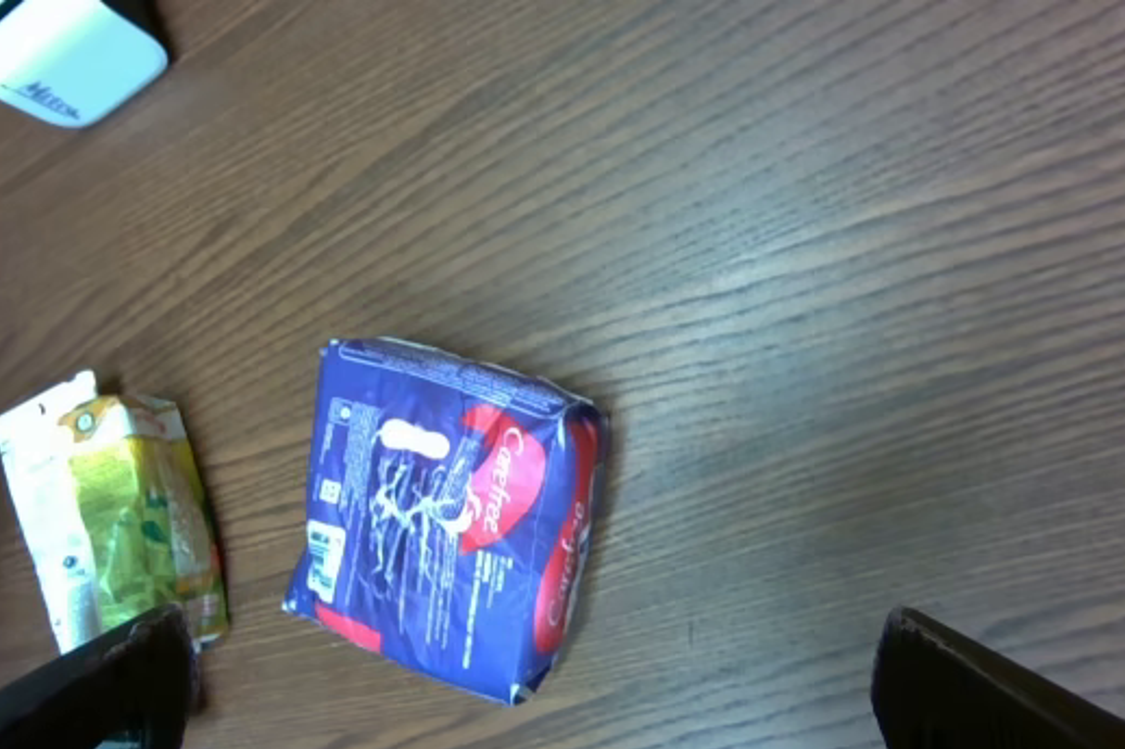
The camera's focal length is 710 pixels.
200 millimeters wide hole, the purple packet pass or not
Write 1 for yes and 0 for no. 1
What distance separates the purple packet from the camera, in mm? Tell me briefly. Depth: 275 millimeters.
